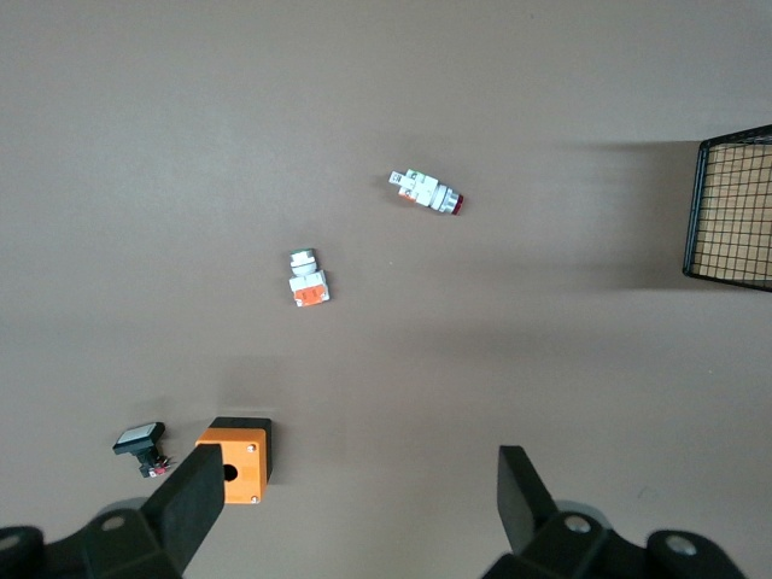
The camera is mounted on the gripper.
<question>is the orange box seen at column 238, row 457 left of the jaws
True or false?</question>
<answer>true</answer>
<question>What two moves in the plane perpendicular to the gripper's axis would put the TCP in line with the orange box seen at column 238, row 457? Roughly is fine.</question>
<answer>left: 16 cm, down: 15 cm</answer>
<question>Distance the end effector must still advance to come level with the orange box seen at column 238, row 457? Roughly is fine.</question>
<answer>34 cm</answer>
